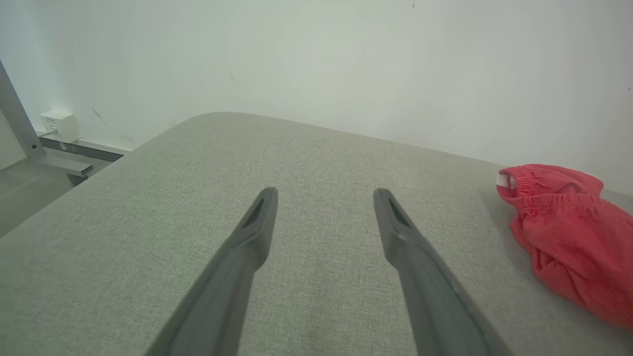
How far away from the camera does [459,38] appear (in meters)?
0.526

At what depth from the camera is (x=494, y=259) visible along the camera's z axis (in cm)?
23.4

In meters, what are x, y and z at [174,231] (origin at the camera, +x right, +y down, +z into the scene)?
(-0.132, 0.057, 0.223)

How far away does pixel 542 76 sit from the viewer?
0.540 meters

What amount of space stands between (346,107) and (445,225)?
441 millimetres

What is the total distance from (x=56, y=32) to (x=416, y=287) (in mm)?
1043

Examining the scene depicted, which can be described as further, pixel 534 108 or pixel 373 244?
pixel 534 108

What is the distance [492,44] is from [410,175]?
0.426 meters

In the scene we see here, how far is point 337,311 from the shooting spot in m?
0.182

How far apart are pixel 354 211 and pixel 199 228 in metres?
0.158

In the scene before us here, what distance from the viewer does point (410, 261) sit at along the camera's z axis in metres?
0.073

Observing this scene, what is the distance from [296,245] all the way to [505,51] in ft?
2.081

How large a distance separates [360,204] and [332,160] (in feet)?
0.321

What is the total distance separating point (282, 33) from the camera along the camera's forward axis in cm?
56.9

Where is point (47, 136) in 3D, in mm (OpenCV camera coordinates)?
(-917, -116, 769)

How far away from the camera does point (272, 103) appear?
657 mm

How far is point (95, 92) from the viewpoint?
711mm

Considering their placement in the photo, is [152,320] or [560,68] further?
[560,68]

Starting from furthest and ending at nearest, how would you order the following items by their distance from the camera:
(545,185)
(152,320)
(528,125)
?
(528,125), (545,185), (152,320)

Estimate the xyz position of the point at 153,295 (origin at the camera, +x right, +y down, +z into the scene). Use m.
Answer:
(-0.123, 0.094, 0.177)

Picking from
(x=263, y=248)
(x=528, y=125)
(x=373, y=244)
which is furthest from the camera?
(x=528, y=125)

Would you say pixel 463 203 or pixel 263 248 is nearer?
pixel 263 248

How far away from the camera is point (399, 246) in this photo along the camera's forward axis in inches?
3.09
